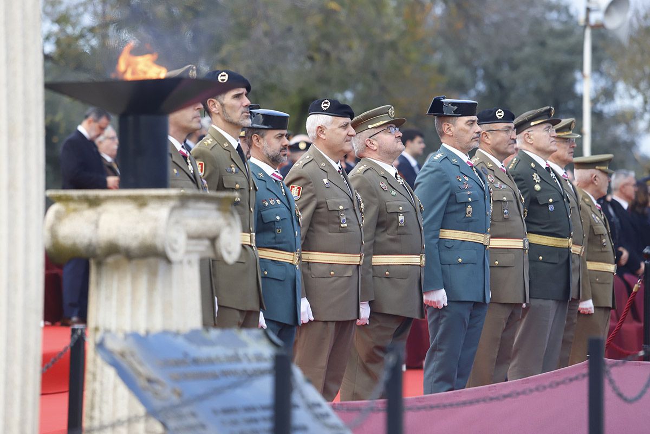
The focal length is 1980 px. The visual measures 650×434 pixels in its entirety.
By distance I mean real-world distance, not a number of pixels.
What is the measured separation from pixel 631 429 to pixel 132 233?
15.4ft

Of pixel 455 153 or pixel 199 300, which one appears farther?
pixel 455 153

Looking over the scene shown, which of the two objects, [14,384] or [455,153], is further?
[455,153]

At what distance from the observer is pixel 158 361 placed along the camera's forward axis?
627 cm

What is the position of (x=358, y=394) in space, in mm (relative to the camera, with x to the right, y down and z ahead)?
(217, 1154, 12937)

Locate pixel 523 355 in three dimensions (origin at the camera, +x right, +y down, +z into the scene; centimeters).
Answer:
(144, 101, 1441)

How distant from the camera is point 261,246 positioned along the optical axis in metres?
11.3

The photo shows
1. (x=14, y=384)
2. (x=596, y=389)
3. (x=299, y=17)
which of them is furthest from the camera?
(x=299, y=17)

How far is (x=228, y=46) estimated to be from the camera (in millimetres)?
29859

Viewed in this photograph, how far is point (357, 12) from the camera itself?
126 ft

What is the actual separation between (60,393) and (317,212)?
276cm

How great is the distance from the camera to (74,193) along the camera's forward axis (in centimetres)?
674

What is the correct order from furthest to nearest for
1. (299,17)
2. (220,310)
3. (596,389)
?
(299,17) > (220,310) > (596,389)

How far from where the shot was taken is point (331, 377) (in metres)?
12.2

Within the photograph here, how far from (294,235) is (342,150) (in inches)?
54.0

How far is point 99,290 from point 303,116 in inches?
1286

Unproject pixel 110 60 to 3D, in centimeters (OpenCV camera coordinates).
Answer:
(-81, -59, 746)

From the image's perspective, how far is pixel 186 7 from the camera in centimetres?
1149

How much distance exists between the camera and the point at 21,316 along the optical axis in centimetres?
645

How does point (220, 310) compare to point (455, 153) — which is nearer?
point (220, 310)

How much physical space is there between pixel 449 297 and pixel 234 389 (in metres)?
6.59

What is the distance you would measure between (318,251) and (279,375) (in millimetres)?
5875

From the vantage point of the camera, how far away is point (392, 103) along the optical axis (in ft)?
134
